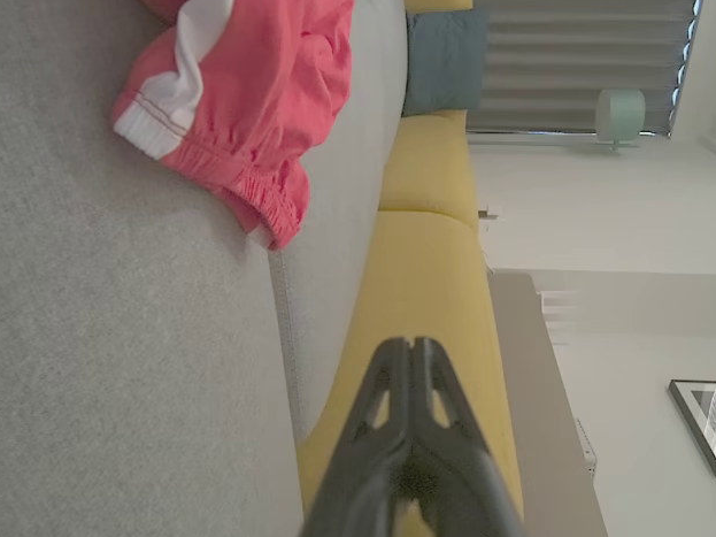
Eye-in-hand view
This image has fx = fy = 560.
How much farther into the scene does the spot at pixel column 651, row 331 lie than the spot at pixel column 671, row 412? Around 39 cm
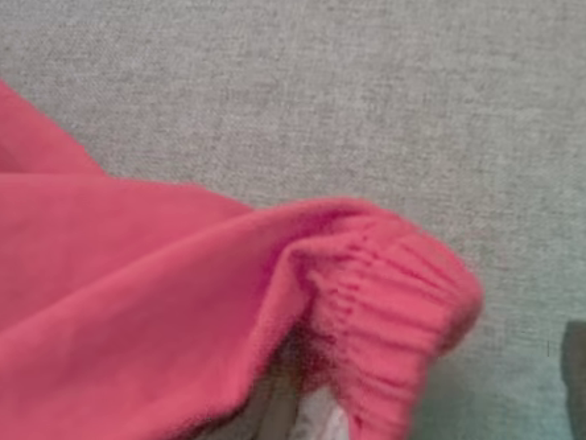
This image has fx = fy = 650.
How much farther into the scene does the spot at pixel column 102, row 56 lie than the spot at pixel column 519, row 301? Around 7 cm
